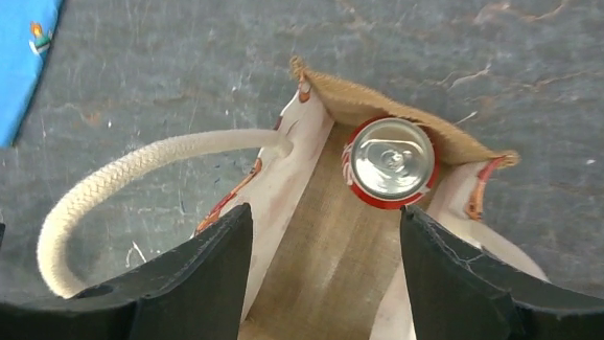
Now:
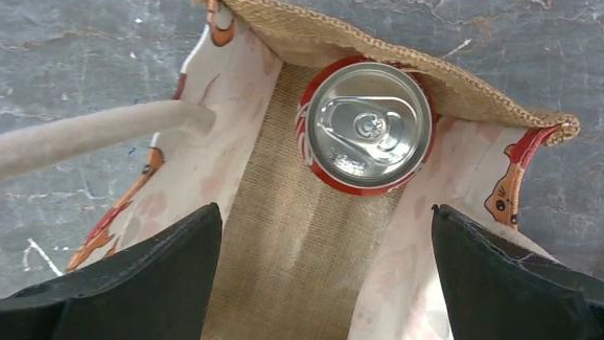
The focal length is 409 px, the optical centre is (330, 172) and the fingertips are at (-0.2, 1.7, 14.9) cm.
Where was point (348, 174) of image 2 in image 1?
[376, 190]
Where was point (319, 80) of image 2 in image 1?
[359, 129]
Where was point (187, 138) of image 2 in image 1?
[276, 156]
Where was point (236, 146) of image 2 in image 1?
[297, 178]
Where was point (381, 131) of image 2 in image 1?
[399, 163]
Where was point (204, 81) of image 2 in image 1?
[290, 122]
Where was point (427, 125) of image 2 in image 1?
[431, 161]
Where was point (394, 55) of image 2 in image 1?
[408, 113]
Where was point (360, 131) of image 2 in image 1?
[385, 162]
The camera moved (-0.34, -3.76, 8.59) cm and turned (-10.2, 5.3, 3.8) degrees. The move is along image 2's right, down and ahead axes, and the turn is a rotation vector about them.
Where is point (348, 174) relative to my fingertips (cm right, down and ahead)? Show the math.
In image 1: (376, 190)
Lens distortion: small
With the camera's turn undone = (376, 190) rotated by (10.2, -5.3, -3.8) degrees = (337, 115)
Disparity in y = 115 - 174 = -59 px
Pixels from centre = 115 - 172 = -57 px
Depth = (focal length * move down - pixels from centre * move ahead) / disparity = (409 * (-3.76) - (-57) * 8.59) / (-59) = (-1537.84 - (-489.63)) / (-59) = -1048.21 / (-59) = 17.8 cm
Right of the camera = (x - centre x) * depth / focal length = (348 - 330) * 17.8 / 409 = 0.8 cm
Down from the camera = (y - centre y) * depth / focal length = (174 - 172) * 17.8 / 409 = 0.1 cm
From the fingertips = (right, down, depth) - fingertips = (0.8, 0.1, 17.8) - (-0.2, 1.7, 14.9) = (1.0, -1.6, 2.9) cm
Between the fingers? no
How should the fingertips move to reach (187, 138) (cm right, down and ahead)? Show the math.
In image 1: (276, 156)
Lens distortion: small
With the camera's turn undone = (276, 156) rotated by (10.2, -5.3, -3.8) degrees = (232, 86)
Disparity in y = 86 - 138 = -52 px
Pixels from centre = 86 - 172 = -86 px
Depth = (focal length * move down - pixels from centre * move ahead) / disparity = (409 * (-3.76) - (-86) * 8.59) / (-52) = (-1537.84 - (-738.74)) / (-52) = -799.1 / (-52) = 15.4 cm
Right of the camera = (x - centre x) * depth / focal length = (187 - 330) * 15.4 / 409 = -5.4 cm
Down from the camera = (y - centre y) * depth / focal length = (138 - 172) * 15.4 / 409 = -1.3 cm
From the fingertips = (right, down, depth) - fingertips = (-5.4, -1.3, 15.4) - (-0.2, 1.7, 14.9) = (-5.2, -3.0, 0.5) cm
Between the fingers? no
